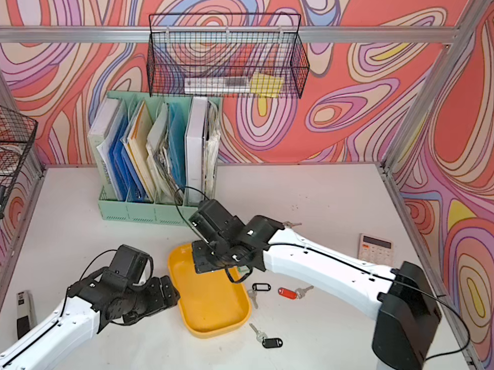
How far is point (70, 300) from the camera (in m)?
0.570
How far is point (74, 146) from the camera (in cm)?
120.5
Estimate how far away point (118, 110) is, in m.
1.004
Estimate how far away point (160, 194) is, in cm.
106.4
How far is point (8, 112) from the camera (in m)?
0.845
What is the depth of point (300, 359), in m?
0.840
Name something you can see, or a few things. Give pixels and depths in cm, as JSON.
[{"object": "orange red tag key in tray", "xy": [292, 295], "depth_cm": 92.9}]
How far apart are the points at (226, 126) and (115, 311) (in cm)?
72.8
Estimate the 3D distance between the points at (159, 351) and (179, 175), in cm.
47.0
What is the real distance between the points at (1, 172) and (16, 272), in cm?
30.5
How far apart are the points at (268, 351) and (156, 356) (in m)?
0.258
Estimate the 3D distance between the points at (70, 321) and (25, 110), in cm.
78.7
